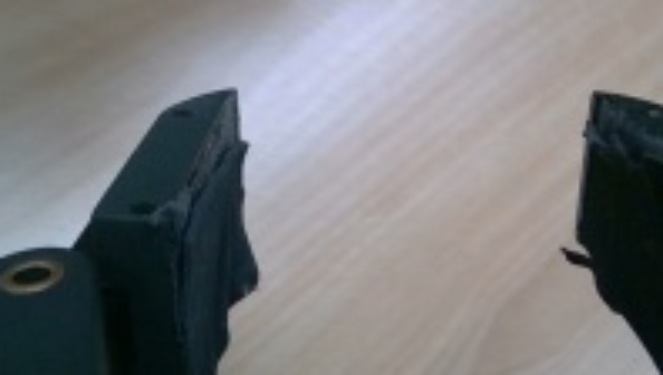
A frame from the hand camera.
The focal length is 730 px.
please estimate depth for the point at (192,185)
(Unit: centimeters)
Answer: Somewhere near 8 cm.
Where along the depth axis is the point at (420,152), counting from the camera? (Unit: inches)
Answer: The camera is 9 in from the point at (420,152).
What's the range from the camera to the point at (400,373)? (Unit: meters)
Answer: Looks like 0.22 m.
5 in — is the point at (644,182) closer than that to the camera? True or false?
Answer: true
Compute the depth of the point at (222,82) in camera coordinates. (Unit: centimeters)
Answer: Depth: 23 cm.
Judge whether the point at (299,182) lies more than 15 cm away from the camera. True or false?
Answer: true
